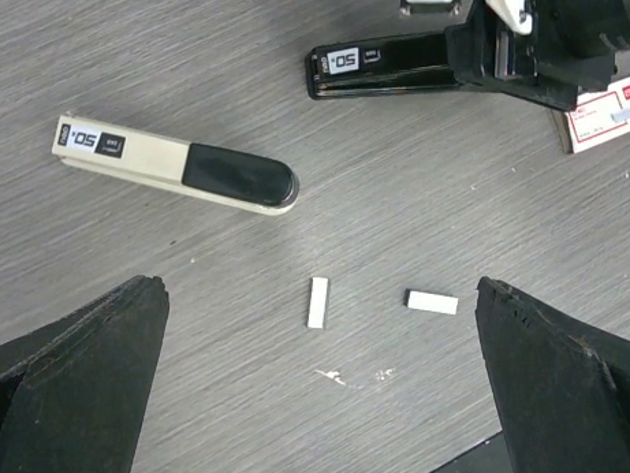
Q: distance camera point (495,187)
Give it in centimetres.
A: 38.9cm
Q: Depth reading at point (110,234) in centimetres?
A: 35.3cm
Q: the depth at point (47,43) in centimetres?
A: 34.1cm
Q: Estimate the distance from the camera to point (59,192). Give it in centimetres.
A: 34.7cm
